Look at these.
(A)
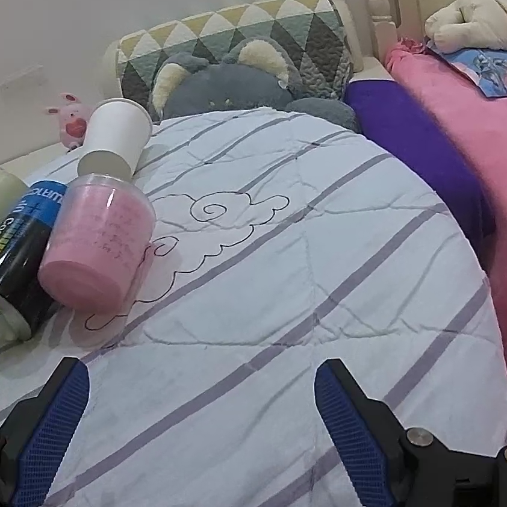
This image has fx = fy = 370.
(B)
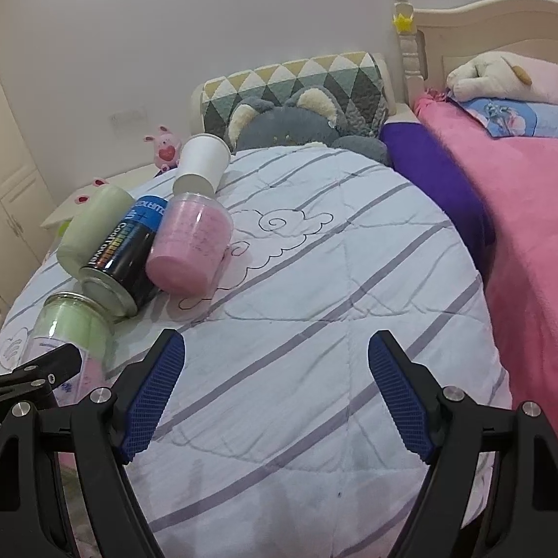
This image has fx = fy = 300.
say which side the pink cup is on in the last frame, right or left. left
